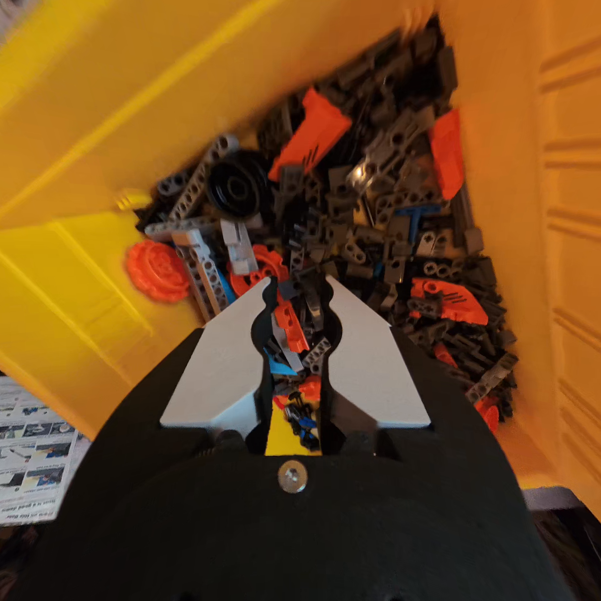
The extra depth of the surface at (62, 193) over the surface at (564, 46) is 31 mm.
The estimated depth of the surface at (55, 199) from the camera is 101 mm.
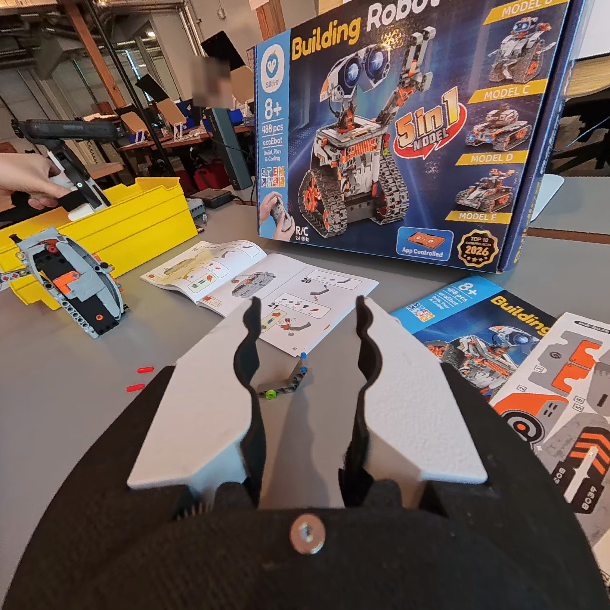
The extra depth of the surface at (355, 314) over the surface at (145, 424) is 216 mm.
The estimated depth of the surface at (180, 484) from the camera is 60 mm.
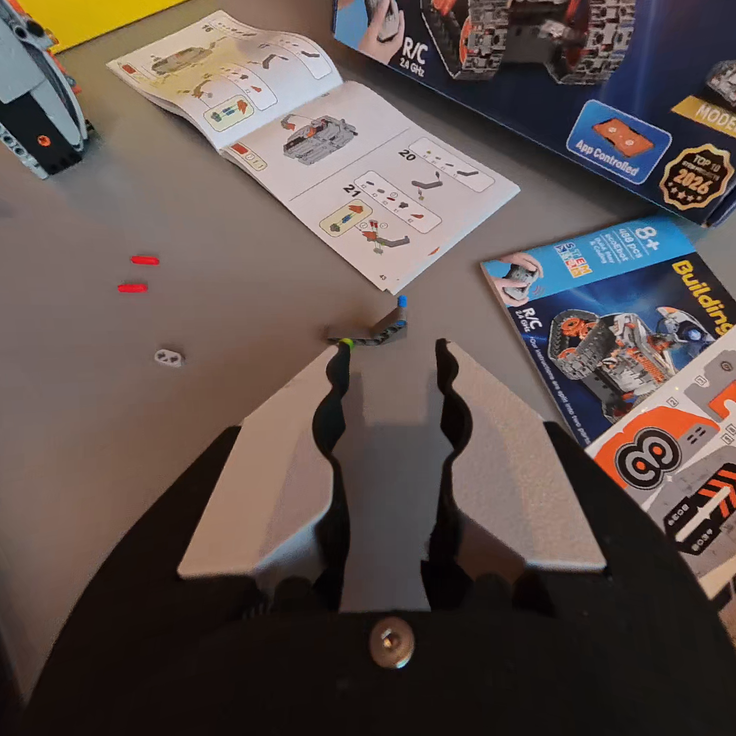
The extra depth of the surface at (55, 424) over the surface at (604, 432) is 36 mm.
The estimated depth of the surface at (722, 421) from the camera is 170 mm.
